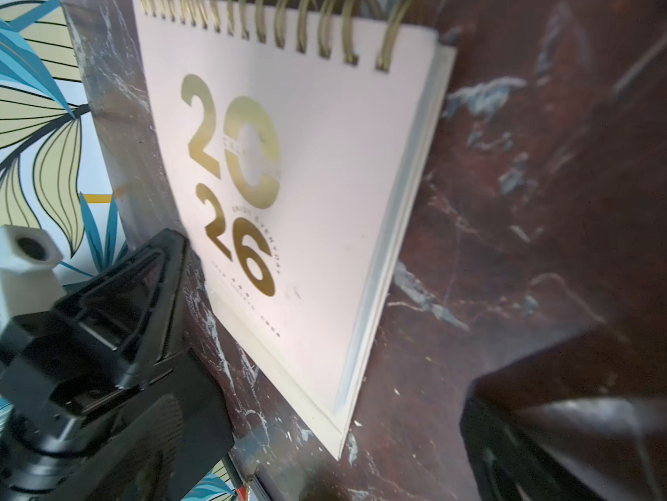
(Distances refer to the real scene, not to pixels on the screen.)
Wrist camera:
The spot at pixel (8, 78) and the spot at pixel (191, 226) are 28.8 cm apart.
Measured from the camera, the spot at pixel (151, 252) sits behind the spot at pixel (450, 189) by 10.9 cm.
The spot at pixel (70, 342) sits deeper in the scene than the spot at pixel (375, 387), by 2.9 cm.
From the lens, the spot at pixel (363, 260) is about 10.6 cm away.
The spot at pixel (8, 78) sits 29.0 cm from the camera.
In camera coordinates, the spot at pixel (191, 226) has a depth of 22.5 cm.
